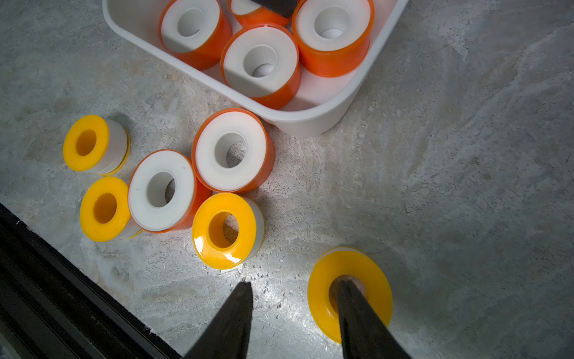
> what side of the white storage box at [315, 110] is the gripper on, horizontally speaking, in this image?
left
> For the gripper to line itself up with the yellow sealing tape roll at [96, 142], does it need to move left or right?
left
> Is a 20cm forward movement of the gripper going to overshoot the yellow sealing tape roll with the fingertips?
yes
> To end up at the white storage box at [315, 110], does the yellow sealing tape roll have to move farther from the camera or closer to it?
closer
